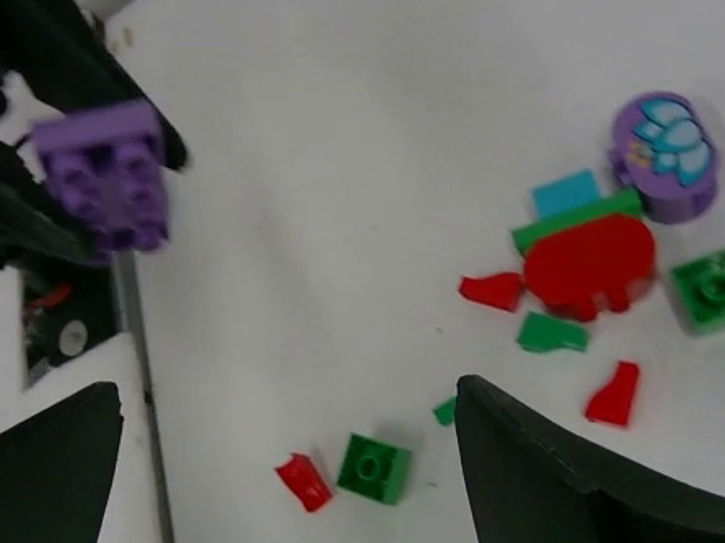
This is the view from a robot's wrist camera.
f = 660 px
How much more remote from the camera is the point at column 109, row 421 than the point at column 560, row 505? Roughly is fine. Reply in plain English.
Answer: Depth-wise, the point at column 109, row 421 exceeds the point at column 560, row 505 by 5cm.
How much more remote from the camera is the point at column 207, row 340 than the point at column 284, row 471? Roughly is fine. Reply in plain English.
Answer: Depth-wise, the point at column 207, row 340 exceeds the point at column 284, row 471 by 8cm.
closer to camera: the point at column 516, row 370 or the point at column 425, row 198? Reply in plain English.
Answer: Of the point at column 516, row 370 and the point at column 425, row 198, the lower depth value goes to the point at column 516, row 370.
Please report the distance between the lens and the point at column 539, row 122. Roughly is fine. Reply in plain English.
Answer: The distance from the camera to the point at column 539, row 122 is 41cm.
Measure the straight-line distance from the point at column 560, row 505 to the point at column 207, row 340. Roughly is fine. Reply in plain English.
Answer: The vector from the point at column 560, row 505 to the point at column 207, row 340 has a length of 40cm.
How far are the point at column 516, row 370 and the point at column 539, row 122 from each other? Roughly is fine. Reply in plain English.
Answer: The distance of the point at column 516, row 370 from the point at column 539, row 122 is about 15cm.
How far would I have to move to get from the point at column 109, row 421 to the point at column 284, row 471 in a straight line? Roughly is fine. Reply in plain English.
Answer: The direct distance between the point at column 109, row 421 and the point at column 284, row 471 works out to 26cm.
